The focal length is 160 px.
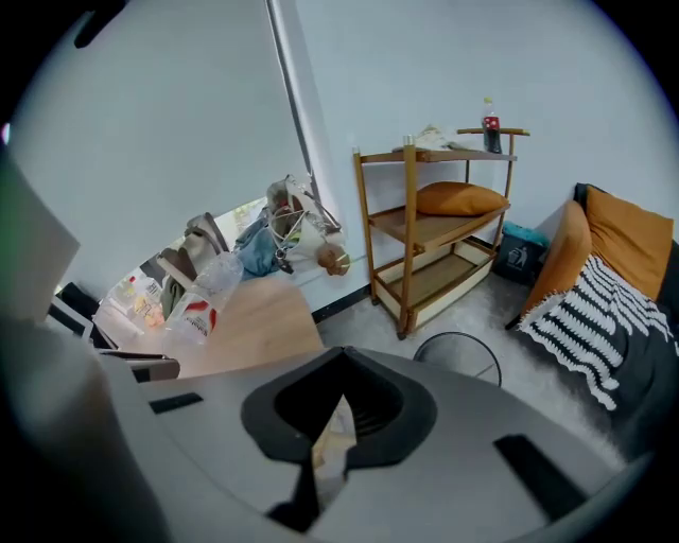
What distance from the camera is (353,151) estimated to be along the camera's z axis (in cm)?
42.6

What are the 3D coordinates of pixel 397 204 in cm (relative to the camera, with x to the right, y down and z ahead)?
(23.5, -29.7, 66.2)

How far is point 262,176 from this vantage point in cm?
54.1

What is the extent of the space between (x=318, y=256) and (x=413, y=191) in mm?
306

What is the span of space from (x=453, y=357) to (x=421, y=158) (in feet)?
1.854

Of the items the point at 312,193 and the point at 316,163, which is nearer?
the point at 316,163

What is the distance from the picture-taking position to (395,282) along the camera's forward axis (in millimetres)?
867

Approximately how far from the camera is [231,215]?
1.868 feet

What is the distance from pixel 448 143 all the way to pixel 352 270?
0.585 meters

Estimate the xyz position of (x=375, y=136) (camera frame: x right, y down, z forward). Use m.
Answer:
(0.104, -0.456, 0.443)

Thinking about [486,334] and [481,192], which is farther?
[486,334]

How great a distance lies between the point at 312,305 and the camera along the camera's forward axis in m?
0.739

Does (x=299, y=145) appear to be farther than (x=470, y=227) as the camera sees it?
Yes

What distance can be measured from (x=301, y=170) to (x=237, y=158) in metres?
0.261

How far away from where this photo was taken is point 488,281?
770 millimetres

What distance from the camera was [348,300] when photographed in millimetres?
832

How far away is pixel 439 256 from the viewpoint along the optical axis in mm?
933

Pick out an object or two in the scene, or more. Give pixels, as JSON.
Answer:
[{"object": "pale crumpled scrap", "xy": [331, 449]}]
